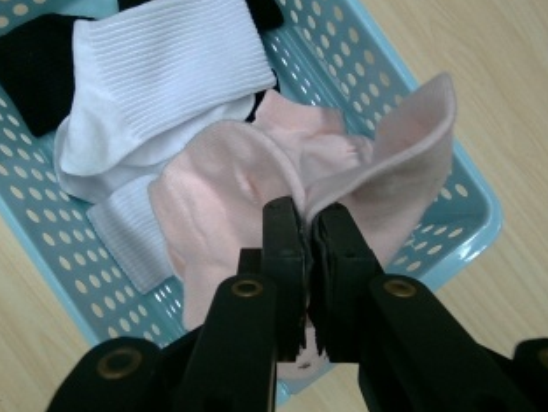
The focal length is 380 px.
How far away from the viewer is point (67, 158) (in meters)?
0.222

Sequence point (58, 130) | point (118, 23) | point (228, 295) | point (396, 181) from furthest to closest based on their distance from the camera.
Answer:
point (58, 130) → point (118, 23) → point (396, 181) → point (228, 295)

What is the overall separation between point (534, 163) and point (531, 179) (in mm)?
12

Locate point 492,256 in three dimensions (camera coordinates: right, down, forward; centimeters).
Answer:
(16.2, 3.8, 28.3)

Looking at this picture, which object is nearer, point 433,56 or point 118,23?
point 118,23

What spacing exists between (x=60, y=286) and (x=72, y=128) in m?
0.091

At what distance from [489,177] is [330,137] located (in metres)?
0.129

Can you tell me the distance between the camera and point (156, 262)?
256 mm

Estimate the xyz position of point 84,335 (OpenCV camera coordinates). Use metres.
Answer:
(-0.092, 0.063, 0.182)

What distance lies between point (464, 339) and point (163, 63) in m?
0.222

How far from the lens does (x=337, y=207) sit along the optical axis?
106 mm

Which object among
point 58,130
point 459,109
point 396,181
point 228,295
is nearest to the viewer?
point 228,295

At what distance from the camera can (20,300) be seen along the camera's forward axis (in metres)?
0.260

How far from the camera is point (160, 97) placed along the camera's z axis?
0.233m

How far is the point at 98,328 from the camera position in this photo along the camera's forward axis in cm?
18.8

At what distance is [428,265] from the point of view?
199 mm

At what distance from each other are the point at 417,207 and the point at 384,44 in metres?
0.107

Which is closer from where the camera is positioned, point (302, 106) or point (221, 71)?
point (221, 71)

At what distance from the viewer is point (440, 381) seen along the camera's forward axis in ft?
0.163

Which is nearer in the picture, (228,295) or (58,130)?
(228,295)

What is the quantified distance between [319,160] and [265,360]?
0.674 feet

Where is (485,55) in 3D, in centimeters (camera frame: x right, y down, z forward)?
(16.1, -11.4, 28.9)

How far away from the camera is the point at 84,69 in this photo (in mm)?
217
